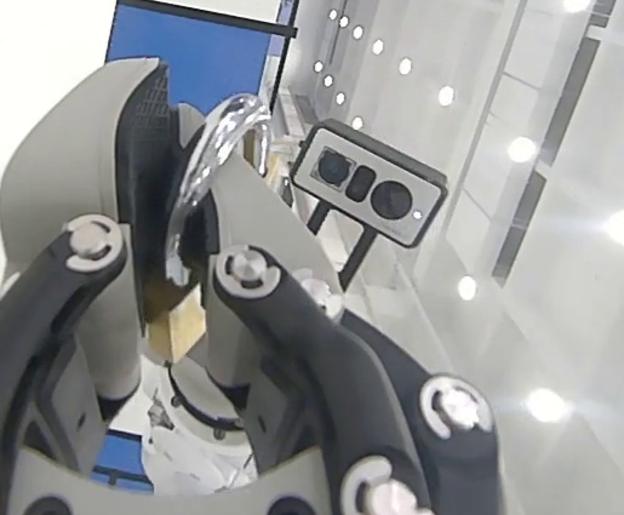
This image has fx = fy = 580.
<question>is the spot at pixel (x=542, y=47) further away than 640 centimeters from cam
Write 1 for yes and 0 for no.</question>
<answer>1</answer>
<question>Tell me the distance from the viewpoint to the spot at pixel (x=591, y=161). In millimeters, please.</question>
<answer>7314 millimeters</answer>
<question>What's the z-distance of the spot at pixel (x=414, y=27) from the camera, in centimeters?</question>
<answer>1035.6 centimeters</answer>
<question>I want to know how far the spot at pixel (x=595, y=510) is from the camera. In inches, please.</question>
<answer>288.0 inches</answer>
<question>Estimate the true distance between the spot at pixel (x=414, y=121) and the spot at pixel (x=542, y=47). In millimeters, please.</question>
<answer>2799 millimeters</answer>
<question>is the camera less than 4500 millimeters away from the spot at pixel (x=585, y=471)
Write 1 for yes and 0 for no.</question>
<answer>0</answer>
